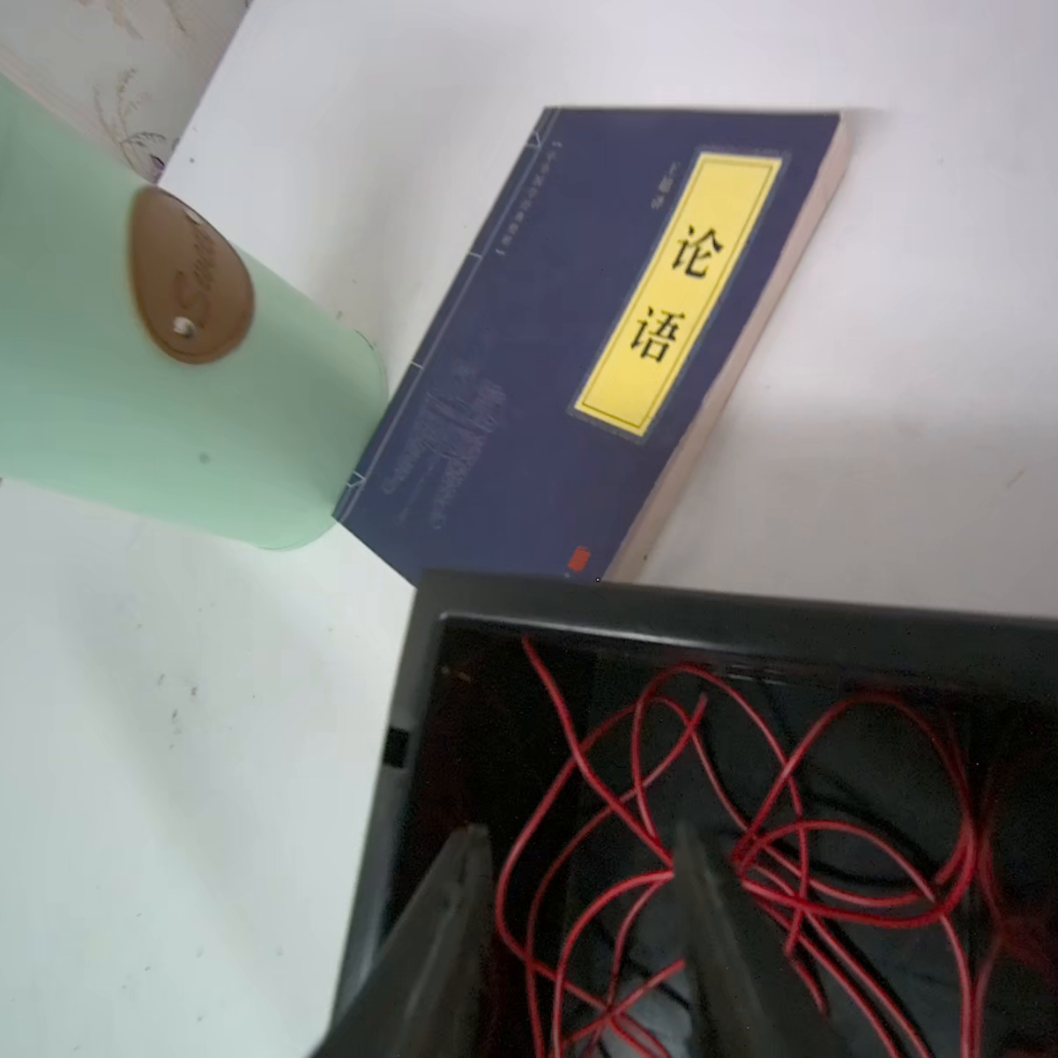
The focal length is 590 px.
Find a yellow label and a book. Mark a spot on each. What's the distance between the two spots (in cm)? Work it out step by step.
Yellow label: pixel (731, 182), depth ≈ 19.3 cm
Book: pixel (555, 409), depth ≈ 20.6 cm
Offset across the image ≈ 8.8 cm
Depth offset = 20.6 − 19.3 = 1.3 cm
Straight-line distance = √(offset across the image² + depth offset²) = √(8.8² + 1.3²) = 8.9 cm
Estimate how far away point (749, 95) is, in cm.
21.3
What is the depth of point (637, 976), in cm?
15.7
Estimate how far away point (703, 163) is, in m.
0.201
